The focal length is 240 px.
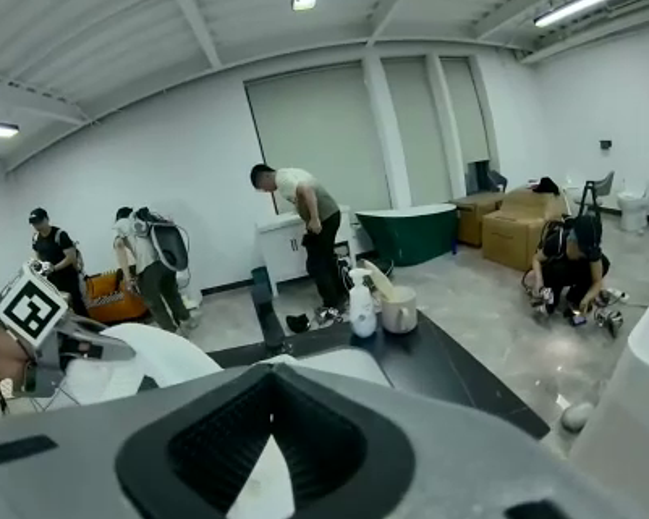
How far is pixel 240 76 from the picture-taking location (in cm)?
248.3

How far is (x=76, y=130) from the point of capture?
2.08 metres

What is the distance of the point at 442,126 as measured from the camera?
10.637ft

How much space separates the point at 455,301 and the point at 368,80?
9.270 ft

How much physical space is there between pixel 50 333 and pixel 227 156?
301.5 centimetres

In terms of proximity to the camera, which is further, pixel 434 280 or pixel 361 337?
pixel 434 280

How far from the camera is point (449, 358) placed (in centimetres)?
50.5

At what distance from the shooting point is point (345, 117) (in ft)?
9.78

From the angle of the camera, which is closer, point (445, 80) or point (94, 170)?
point (94, 170)

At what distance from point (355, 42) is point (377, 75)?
530 millimetres

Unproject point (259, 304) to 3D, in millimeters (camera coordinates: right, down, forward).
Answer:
(-146, 106, 548)

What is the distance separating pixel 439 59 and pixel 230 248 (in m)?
3.96

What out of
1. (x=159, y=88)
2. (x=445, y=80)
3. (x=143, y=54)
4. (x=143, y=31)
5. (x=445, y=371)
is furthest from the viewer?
(x=445, y=80)

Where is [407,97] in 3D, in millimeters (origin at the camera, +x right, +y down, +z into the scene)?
(1235, -2206, 3073)

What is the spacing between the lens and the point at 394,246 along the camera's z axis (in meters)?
2.78

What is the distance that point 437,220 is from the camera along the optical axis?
2.76 meters

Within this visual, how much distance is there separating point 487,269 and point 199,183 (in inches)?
133.00

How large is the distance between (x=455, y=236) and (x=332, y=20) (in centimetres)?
293.9

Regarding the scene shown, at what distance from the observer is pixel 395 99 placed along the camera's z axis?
304.4 centimetres

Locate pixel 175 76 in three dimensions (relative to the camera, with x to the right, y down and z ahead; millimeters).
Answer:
(-1675, -2212, 2143)

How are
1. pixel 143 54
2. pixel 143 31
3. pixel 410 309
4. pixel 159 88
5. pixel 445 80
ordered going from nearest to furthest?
1. pixel 410 309
2. pixel 143 31
3. pixel 143 54
4. pixel 159 88
5. pixel 445 80

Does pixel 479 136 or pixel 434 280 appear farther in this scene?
pixel 479 136

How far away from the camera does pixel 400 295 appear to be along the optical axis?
60.5 centimetres
